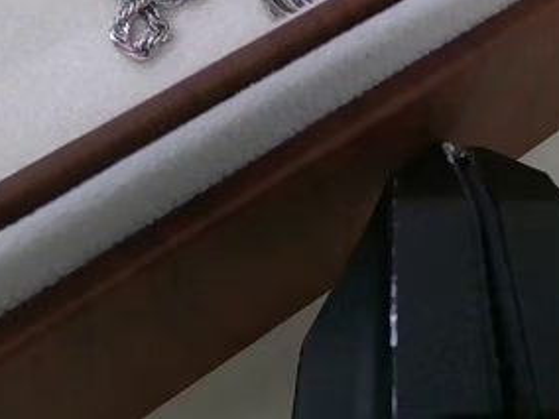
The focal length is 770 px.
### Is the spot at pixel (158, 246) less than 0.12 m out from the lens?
yes

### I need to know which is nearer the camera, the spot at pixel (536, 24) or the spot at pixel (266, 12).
the spot at pixel (536, 24)

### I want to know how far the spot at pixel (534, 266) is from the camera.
approx. 0.067 m

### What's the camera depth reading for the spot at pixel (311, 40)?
approx. 0.075 m

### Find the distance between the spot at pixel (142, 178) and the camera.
approx. 0.073 m

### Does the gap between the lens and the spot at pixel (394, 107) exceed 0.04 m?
yes

